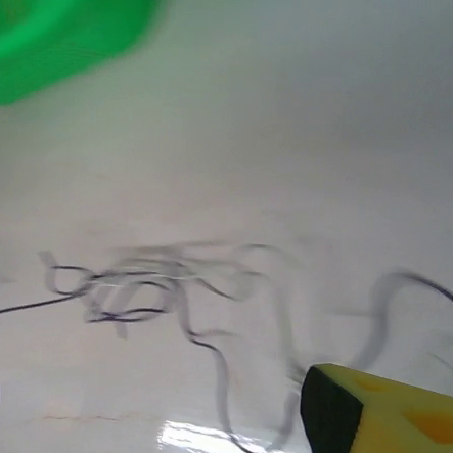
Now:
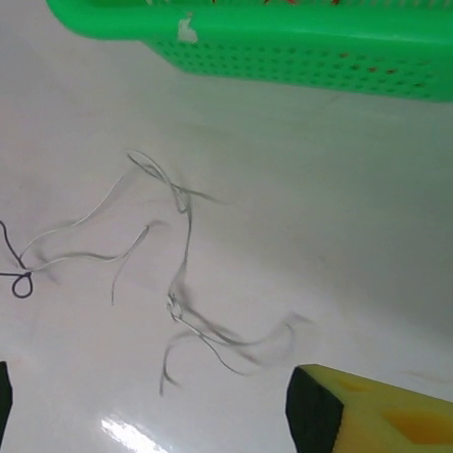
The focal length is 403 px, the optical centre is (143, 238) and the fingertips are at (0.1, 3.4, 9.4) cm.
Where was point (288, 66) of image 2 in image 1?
[24, 75]
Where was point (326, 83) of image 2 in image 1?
[56, 72]
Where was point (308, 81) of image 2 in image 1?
[52, 75]
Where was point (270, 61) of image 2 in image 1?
[12, 77]
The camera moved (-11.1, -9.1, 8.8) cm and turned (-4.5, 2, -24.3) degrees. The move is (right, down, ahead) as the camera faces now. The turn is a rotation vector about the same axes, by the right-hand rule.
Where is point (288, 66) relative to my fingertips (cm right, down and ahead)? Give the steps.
Same point in image 1: (24, 75)
Lens distortion: small
With the camera's turn undone = (24, 75) rotated by (4.5, -2, 24.3) degrees = (92, -4)
Disparity in x = 92 − 288 = -196 px
Pixels from centre = 92 − 143 = -51 px
Depth = (focal length × move right − pixels from centre × move ahead) ÷ disparity = (403 × (-11.1) − (-51) × 8.8) ÷ (-196) = (-4473.3 − (-448.8)) ÷ (-196) = -4024.5 ÷ (-196) = 20.5 cm
Right of the camera = (x − centre x) × depth ÷ focal length = (288 − 143) × 20.5 ÷ 403 = 7.4 cm
Down from the camera = (y − centre y) × depth ÷ focal length = (66 − 238) × 20.5 ÷ 403 = -8.7 cm
Offset = (right, down, depth) − fingertips = (7.4, -8.7, 20.5) − (0.1, 3.4, 9.4) = (7.3, -12.1, 11.1) cm
Between the fingers? no
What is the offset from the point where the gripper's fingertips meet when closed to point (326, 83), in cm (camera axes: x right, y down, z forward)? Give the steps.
Same point in image 1: (56, 72)
Lens distortion: small
With the camera's turn undone = (56, 72) rotated by (4.5, -2, 24.3) degrees = (124, 8)
Disparity in x = 124 − 326 = -202 px
Pixels from centre = 124 − 143 = -19 px
Depth = (focal length × move right − pixels from centre × move ahead) ÷ disparity = (403 × (-11.1) − (-19) × 8.8) ÷ (-202) = (-4473.3 − (-167.2)) ÷ (-202) = -4306.1 ÷ (-202) = 21.3 cm
Right of the camera ≈ 9.8 cm
Down from the camera ≈ -8.3 cm
Offset = (right, down, depth) − fingertips = (9.8, -8.3, 21.3) − (0.1, 3.4, 9.4) = (9.7, -11.7, 11.9) cm
Between the fingers? no
